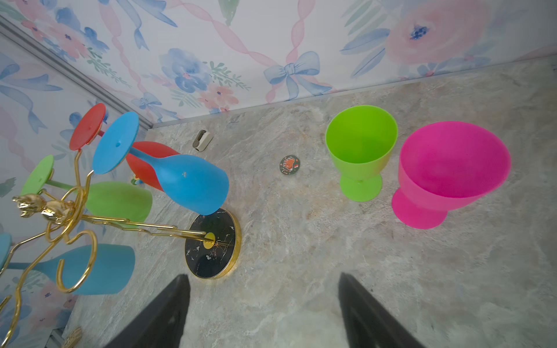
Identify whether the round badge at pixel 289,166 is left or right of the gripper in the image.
right
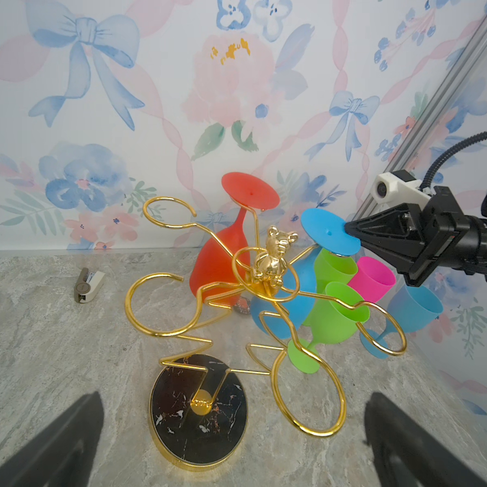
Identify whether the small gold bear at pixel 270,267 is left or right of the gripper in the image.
right
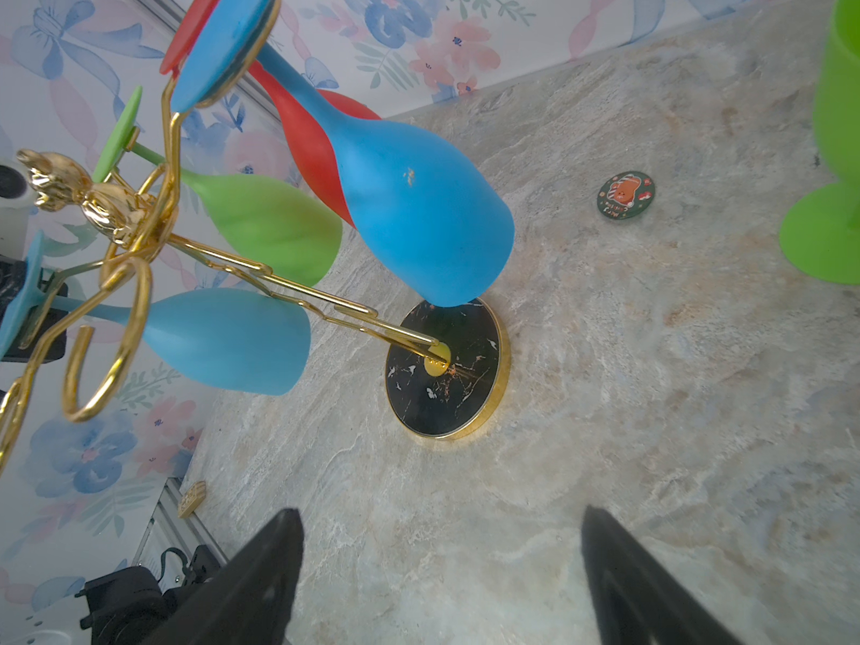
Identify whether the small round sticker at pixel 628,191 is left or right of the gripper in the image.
right
